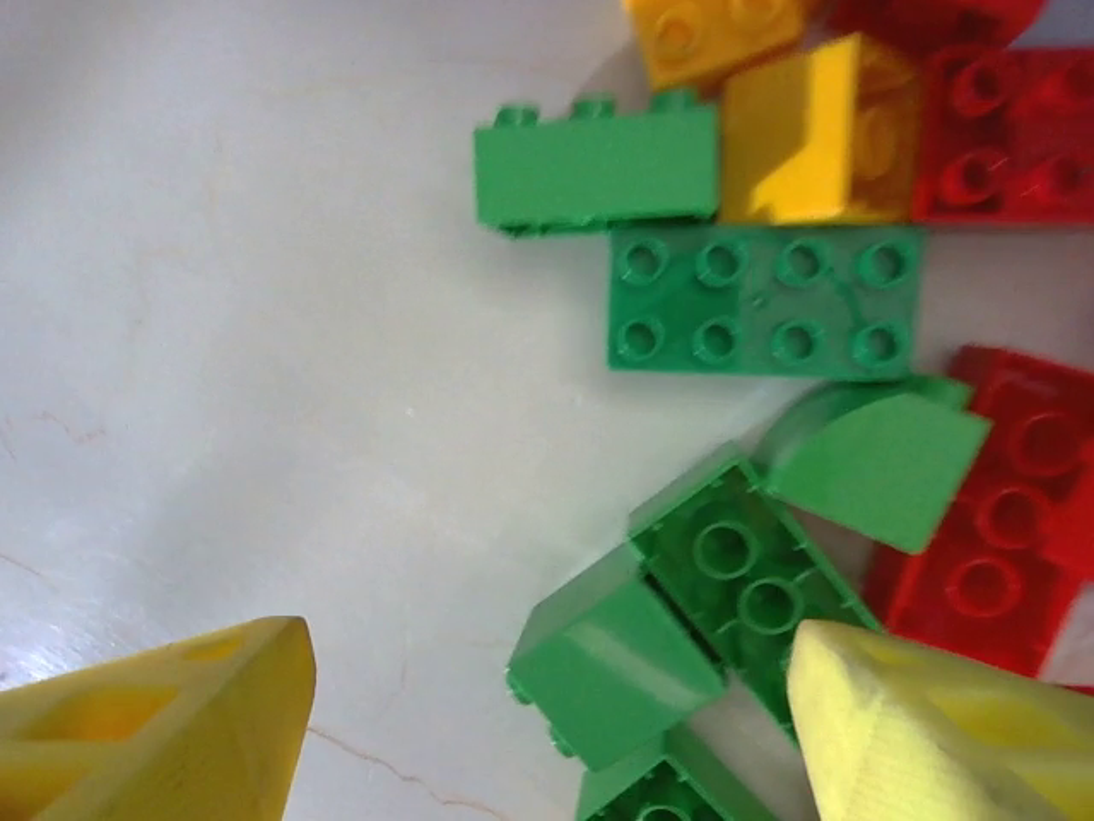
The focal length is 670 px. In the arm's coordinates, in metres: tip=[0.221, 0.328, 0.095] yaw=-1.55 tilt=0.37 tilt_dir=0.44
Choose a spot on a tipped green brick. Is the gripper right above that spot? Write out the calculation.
Tipped green brick: at (616, 657)
Spot straight below the gripper: (601, 502)
Gap right in the picture ≈ 0.006 m
Gap up in the picture ≈ -0.026 m
Picture right, in the arm's axes = (cos(yaw), sin(yaw)) = (cos(-1.55), sin(-1.55)) = (0.021, -1.000)
Picture up, in the arm's axes = (-sin(yaw), cos(yaw)) = (1.000, 0.021)
Move = gap right * picture right + gap up * picture up = 0.006 * (0.021, -1.000) + (-0.026) * (1.000, 0.021) = (-0.026, -0.007) m
Goal = tip + move = (0.221, 0.328) + (-0.026, -0.007) = (0.195, 0.321) m
Distance to move = sqrt((-0.026)^2 + (-0.007)^2) = 0.027 m
Lined up (within 0.02 m)? 0.027 >= 0.02, so no
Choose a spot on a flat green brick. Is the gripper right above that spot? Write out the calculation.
Flat green brick: at (761, 300)
Spot straight below the gripper: (601, 502)
Gap right in the picture ≈ 0.035 m
Gap up in the picture ≈ 0.050 m
Picture right, in the arm's axes = (cos(yaw), sin(yaw)) = (cos(-1.55), sin(-1.55)) = (0.021, -1.000)
Picture up, in the arm's axes = (-sin(yaw), cos(yaw)) = (1.000, 0.021)
Move = gap right * picture right + gap up * picture up = 0.035 * (0.021, -1.000) + 0.050 * (1.000, 0.021) = (0.051, -0.034) m
Goal = tip + move = (0.221, 0.328) + (0.051, -0.034) = (0.272, 0.294) m
Distance to move = sqrt(0.051^2 + (-0.034)^2) = 0.061 m
Lined up (within 0.02 m)? 0.061 >= 0.02, so no
